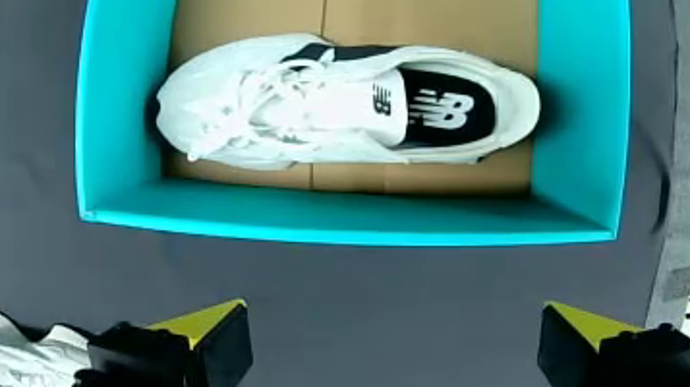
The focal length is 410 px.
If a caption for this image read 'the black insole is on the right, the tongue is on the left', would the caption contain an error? no
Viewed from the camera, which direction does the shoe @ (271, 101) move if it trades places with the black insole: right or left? right
